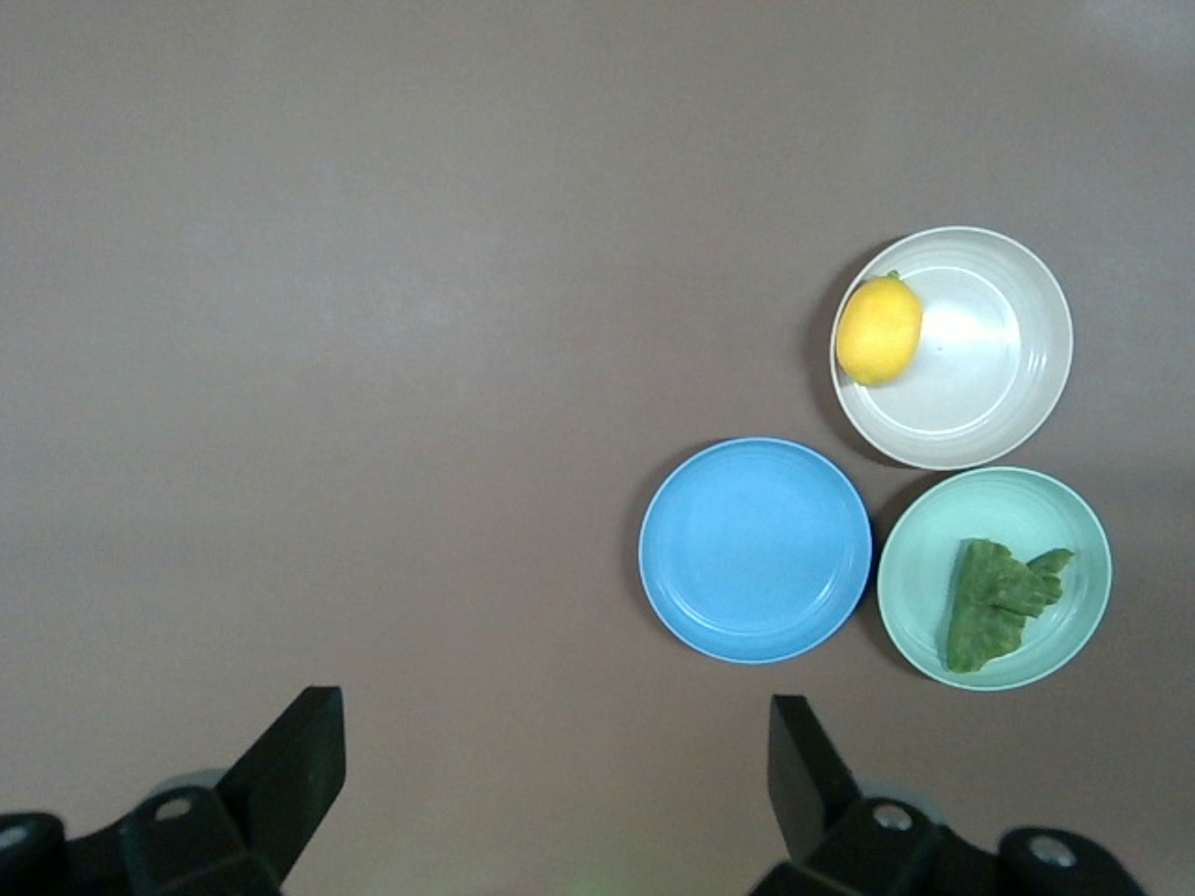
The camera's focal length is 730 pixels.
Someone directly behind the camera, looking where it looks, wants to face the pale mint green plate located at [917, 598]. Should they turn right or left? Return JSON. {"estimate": "right"}
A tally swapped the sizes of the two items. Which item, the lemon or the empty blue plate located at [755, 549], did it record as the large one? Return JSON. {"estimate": "the lemon"}
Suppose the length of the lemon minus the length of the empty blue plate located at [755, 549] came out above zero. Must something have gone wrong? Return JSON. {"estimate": "yes"}
